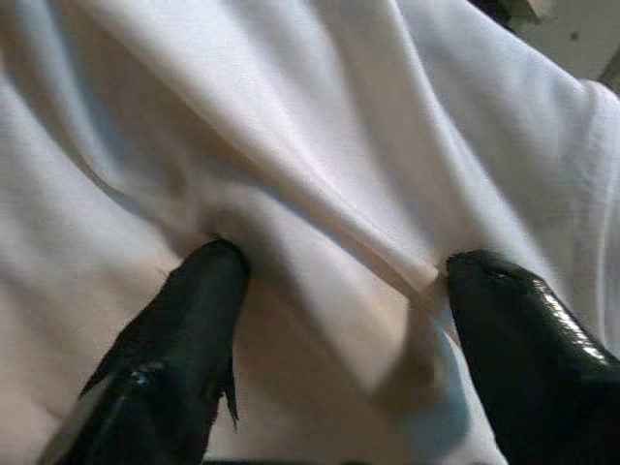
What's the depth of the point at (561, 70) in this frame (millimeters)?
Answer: 96
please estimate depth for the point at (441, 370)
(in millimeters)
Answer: 97
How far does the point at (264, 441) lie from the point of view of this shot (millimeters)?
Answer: 98
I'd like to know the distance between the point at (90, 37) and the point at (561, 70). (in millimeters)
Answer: 109
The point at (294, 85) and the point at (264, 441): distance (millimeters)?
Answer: 88
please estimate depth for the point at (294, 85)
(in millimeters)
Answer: 93
